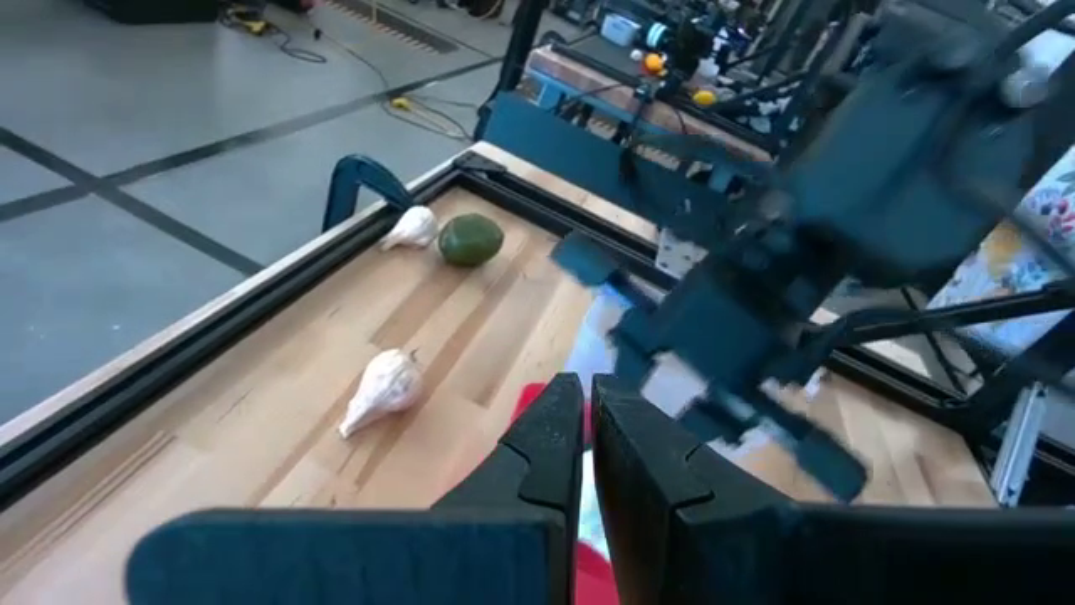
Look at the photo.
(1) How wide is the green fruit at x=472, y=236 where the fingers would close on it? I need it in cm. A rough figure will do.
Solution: I'd put it at 7 cm.
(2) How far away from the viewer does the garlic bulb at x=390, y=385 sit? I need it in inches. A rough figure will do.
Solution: The depth is 15 in.
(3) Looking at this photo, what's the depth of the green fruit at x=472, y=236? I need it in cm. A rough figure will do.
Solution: 56 cm from the camera.
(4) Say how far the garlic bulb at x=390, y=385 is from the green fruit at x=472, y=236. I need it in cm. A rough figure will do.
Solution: 23 cm
